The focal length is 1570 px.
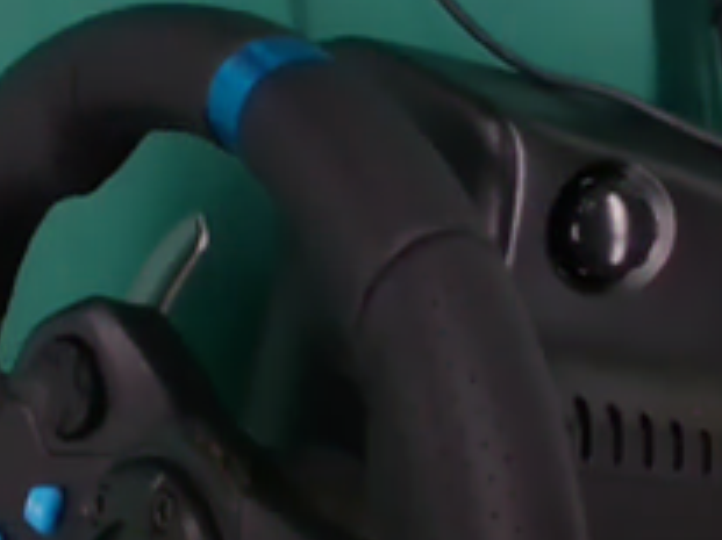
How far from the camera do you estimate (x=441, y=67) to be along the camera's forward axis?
384mm

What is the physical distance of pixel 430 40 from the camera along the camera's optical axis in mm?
494

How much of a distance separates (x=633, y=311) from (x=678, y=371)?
0.020m

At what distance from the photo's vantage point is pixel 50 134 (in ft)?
1.223

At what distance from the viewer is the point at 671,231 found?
1.258 feet

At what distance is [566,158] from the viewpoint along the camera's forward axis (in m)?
0.366

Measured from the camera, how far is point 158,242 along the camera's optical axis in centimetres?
51.2

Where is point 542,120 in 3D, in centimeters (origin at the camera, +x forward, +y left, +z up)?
(37.0, -4.3, 3.5)

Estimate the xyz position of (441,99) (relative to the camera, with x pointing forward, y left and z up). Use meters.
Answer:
(0.360, -0.018, 0.039)

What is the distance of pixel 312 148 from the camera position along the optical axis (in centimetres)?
25.1

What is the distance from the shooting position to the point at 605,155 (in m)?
0.375

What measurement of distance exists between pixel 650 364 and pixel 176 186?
7.42 inches

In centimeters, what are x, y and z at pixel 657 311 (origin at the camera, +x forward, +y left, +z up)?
(38.3, -7.2, -1.0)

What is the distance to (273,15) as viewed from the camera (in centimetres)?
49.5
